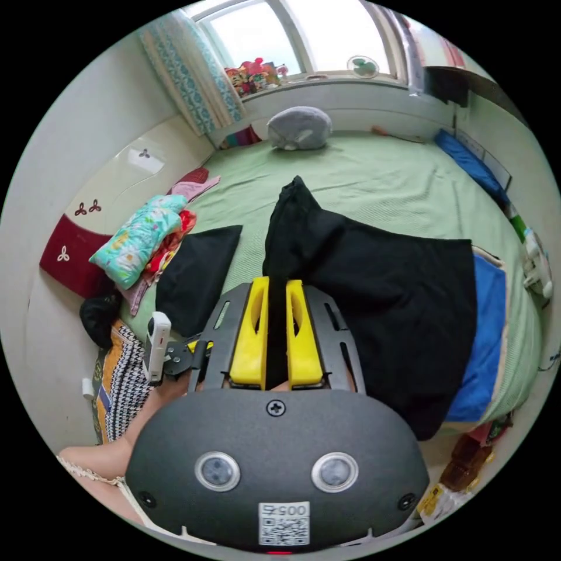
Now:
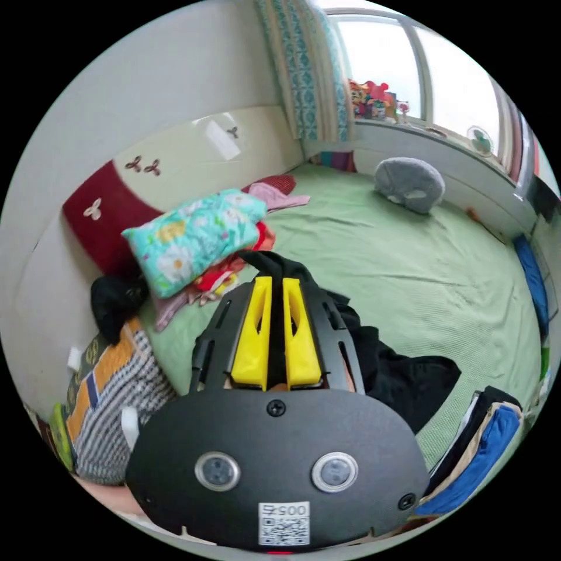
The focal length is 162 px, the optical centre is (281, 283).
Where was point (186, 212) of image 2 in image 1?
[127, 225]
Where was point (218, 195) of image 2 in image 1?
[146, 204]
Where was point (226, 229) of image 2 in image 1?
[155, 223]
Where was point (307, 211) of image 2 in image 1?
[218, 187]
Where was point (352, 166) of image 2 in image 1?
[255, 138]
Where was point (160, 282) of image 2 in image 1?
[121, 273]
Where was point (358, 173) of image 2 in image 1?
[262, 140]
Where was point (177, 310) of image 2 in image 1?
[143, 295]
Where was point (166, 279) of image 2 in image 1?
[124, 270]
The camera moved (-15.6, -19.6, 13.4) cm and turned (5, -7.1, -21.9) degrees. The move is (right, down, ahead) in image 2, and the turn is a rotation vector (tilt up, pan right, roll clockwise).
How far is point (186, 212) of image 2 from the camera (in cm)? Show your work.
In image 1: (127, 225)
Lens distortion: too large to triangulate
Depth by eye: about 47.5 cm
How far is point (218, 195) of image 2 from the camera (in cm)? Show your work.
In image 1: (146, 204)
Lens distortion: too large to triangulate
Depth by eye: about 55.6 cm
